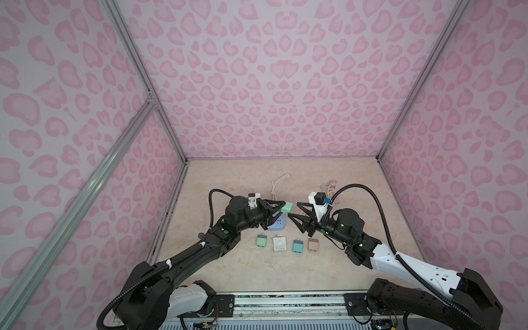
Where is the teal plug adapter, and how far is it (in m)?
(297, 247), 0.872 m
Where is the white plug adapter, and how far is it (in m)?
(280, 244), 0.871 m
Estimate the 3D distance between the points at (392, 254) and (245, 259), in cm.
55.5
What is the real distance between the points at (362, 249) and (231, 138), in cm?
85.8
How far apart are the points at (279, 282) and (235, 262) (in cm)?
19.4
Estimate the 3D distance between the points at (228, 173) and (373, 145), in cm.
85.7
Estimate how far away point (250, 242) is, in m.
0.908
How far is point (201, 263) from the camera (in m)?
0.520
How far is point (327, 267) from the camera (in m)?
0.840
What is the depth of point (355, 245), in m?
0.606
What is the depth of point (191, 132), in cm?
112.2
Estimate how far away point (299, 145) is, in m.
1.202
